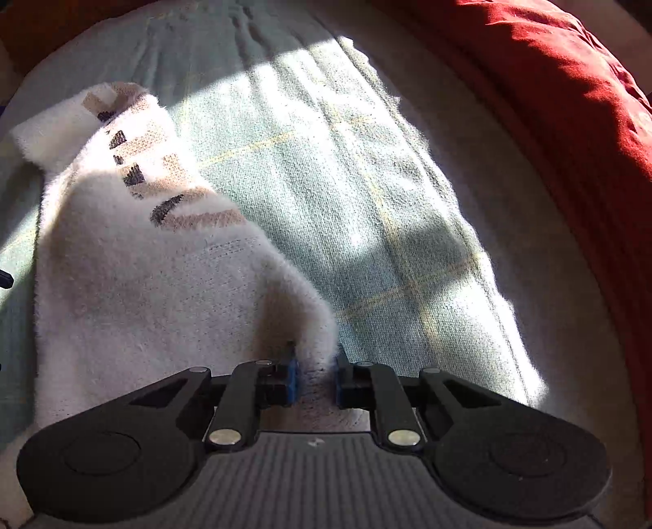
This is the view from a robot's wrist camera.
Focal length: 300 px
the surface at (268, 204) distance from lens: 22 cm.
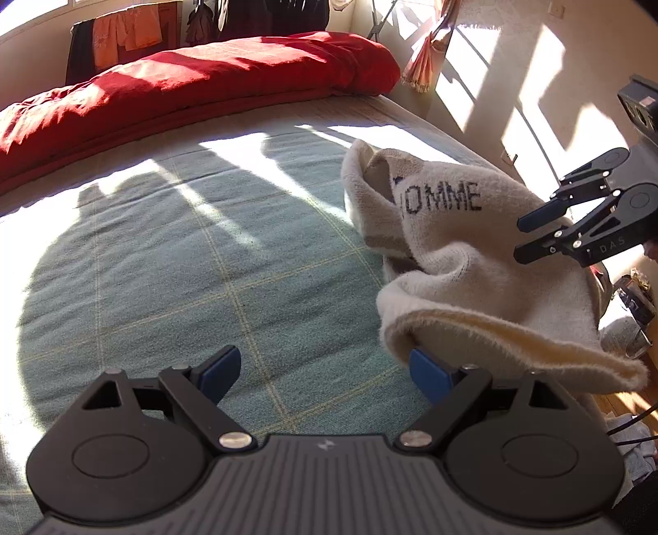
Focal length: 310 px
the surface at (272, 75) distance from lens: 66 cm.
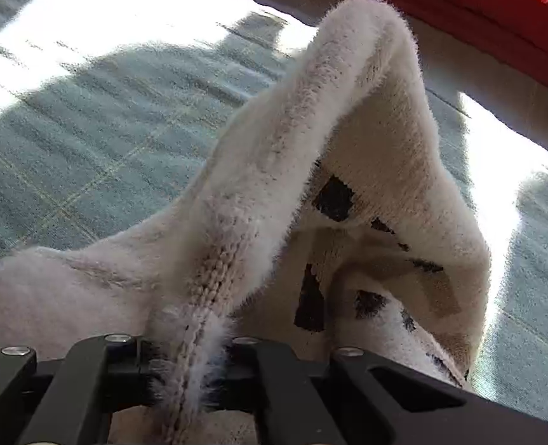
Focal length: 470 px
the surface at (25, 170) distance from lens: 35 cm.
